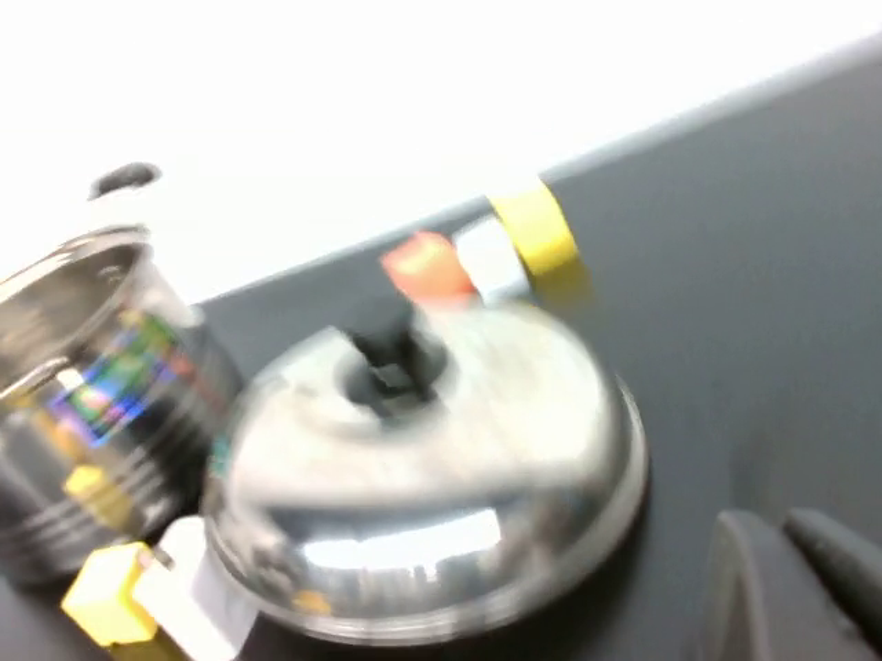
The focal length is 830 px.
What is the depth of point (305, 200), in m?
0.721
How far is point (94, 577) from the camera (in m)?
0.421
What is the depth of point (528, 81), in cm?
64.1
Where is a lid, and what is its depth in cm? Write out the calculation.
Position in the image: (433, 467)
Opposite edges: (238, 583), (600, 366)
Size in pixels = sqrt((600 - 238)^2 + (583 - 366)^2) = 422 px
Real size ≈ 18.9 cm
Depth = focal length * real size / size in pixels = 830 * 18.9 / 422 = 37.2 cm
